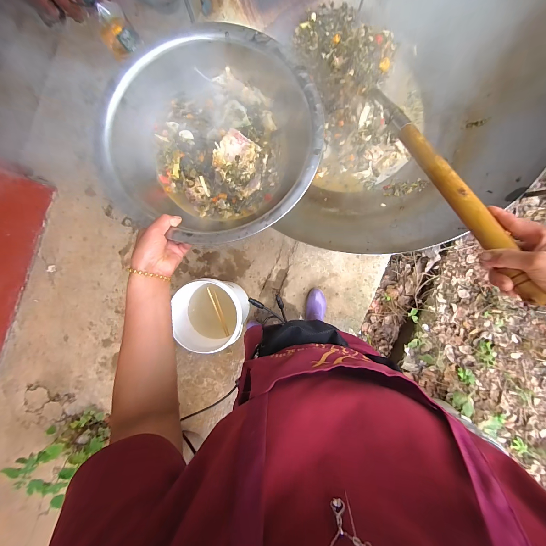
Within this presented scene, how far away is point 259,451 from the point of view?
19.8 cm

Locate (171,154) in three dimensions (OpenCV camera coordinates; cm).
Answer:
(-17.3, -20.2, 44.1)

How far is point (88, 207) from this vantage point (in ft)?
4.648

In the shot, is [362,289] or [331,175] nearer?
[331,175]

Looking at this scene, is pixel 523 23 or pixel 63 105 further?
pixel 63 105

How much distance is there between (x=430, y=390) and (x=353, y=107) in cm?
137.7

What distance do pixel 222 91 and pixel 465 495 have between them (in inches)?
22.90

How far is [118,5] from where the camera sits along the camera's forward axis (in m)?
1.058

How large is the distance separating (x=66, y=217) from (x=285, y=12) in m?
1.381

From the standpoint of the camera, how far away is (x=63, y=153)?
1.370 meters

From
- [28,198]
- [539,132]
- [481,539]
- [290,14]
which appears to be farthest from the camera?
[28,198]

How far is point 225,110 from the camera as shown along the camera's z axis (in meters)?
0.444

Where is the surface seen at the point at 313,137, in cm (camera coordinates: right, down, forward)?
(6.1, -20.2, 38.6)

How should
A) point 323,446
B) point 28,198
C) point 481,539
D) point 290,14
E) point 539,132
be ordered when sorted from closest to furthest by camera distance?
point 481,539
point 323,446
point 539,132
point 290,14
point 28,198

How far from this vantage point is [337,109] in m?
0.623

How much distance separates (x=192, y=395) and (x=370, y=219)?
4.242 ft

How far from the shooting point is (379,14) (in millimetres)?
600

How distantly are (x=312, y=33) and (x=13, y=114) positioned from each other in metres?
1.478

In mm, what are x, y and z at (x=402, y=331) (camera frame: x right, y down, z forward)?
(726, 326, 1453)

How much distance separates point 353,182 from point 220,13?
0.449 meters

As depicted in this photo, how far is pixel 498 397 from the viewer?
1.268m

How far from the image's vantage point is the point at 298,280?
4.305 feet
